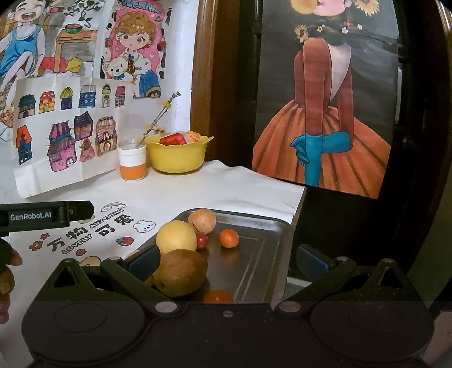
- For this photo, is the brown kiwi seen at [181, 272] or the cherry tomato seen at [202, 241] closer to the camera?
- the brown kiwi
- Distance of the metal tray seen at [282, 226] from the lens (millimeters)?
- 341 millimeters
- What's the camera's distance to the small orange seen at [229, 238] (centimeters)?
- 30.0 centimeters
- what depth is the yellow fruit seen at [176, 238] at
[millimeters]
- 256 millimeters
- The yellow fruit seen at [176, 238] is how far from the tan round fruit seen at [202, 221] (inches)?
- 2.8 inches
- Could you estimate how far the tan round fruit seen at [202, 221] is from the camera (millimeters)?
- 321 millimeters
